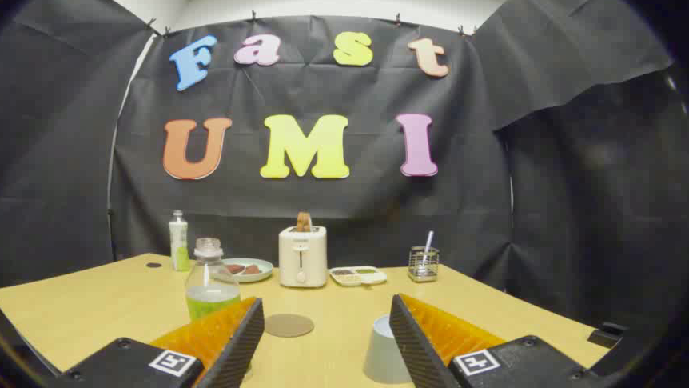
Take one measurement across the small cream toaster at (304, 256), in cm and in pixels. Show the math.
True size ≈ 12.7 cm
Endpoints: (278, 258), (326, 256)
Size in pixels = sqrt((326 - 278)^2 + (258 - 256)^2) = 48 px
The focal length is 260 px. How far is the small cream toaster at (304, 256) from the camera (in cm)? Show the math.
Distance from the camera = focal length * true size / size in pixels = 260 * 12.7 / 48 = 68.8 cm
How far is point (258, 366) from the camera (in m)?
0.250
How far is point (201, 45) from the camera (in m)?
0.972
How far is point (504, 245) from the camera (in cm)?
88.4
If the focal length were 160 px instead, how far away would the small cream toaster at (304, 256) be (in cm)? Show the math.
Distance from the camera = focal length * true size / size in pixels = 160 * 12.7 / 48 = 42.3 cm
